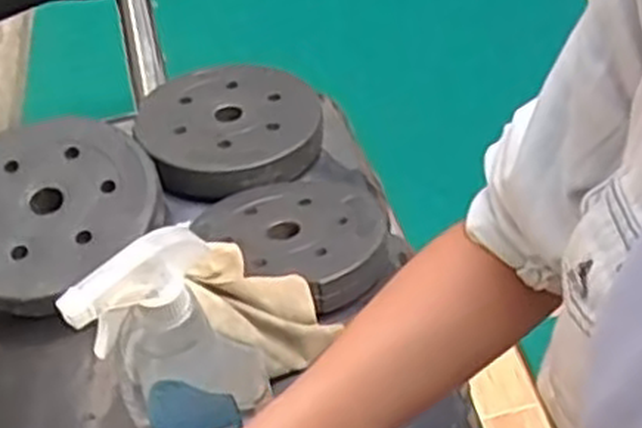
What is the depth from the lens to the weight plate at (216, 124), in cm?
87.1
